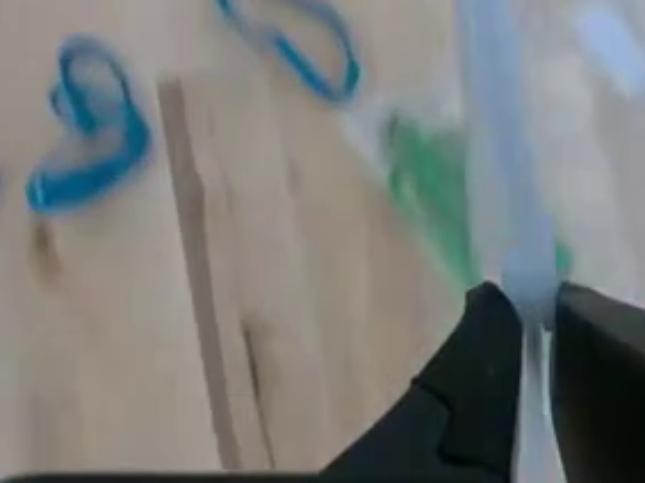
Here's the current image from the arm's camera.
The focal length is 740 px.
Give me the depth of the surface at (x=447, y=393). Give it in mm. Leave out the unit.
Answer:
71
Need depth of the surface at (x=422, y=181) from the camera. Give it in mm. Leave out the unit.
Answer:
298
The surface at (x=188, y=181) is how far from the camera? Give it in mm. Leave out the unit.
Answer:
303
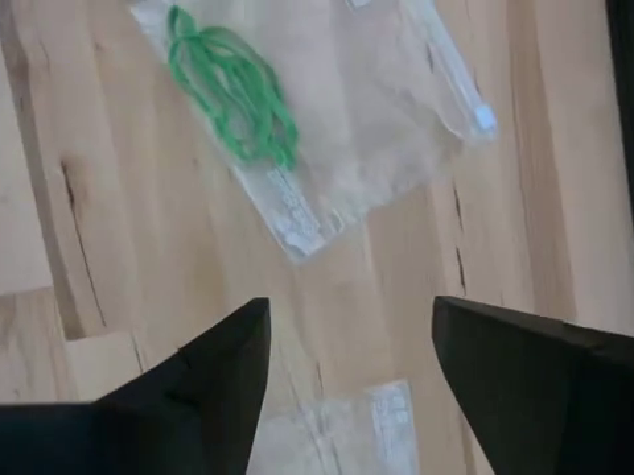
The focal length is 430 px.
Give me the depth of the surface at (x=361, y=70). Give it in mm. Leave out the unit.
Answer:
251
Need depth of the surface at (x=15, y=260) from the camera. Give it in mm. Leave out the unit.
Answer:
220
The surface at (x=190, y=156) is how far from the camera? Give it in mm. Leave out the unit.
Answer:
234
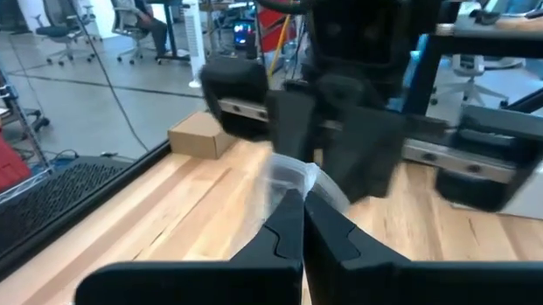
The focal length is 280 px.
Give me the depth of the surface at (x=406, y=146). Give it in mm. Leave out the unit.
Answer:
149
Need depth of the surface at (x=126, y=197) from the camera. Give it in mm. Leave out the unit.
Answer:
468
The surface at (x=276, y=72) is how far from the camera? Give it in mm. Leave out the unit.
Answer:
3619
